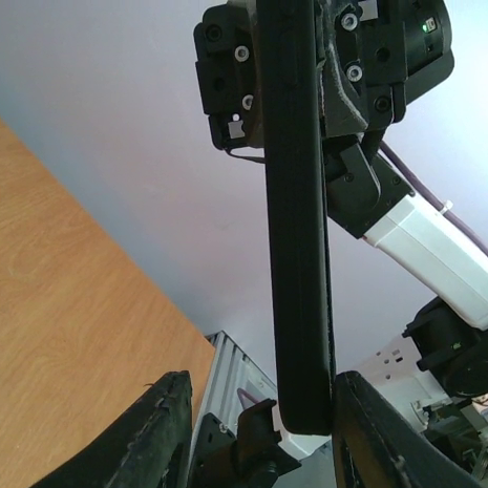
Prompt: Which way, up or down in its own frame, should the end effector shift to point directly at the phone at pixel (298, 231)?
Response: Up.

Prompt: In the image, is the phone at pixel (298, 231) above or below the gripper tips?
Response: Above.

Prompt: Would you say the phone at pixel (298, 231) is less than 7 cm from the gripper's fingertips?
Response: Yes.

